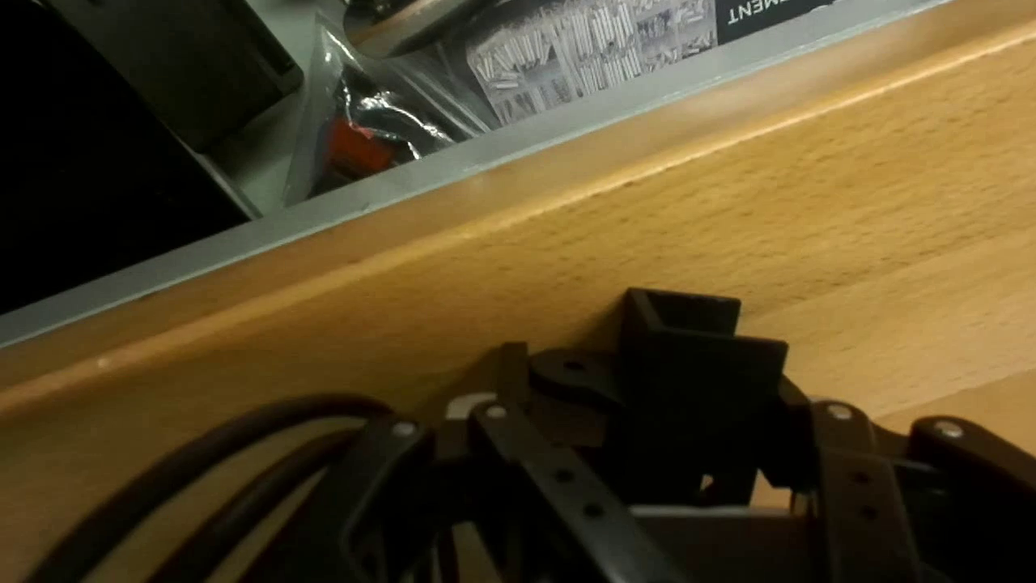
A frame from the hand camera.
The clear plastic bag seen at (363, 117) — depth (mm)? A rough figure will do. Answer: 241 millimetres
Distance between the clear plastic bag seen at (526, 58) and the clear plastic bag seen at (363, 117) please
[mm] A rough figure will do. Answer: 71 millimetres
